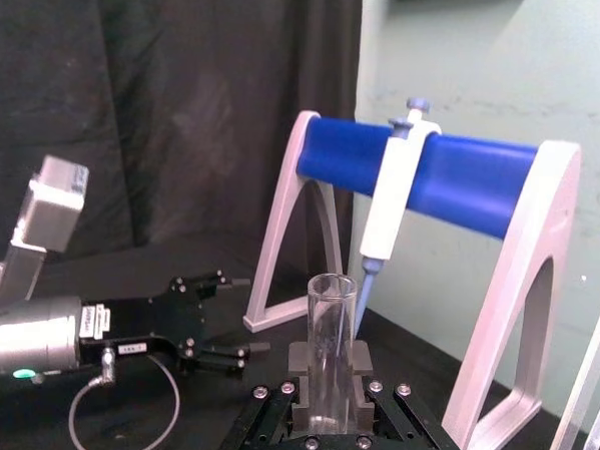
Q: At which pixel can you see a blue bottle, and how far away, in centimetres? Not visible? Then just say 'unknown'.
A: unknown
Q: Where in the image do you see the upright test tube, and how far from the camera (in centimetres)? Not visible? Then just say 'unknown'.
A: (331, 332), 14.0 centimetres
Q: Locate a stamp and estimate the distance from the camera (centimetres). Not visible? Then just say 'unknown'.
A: unknown
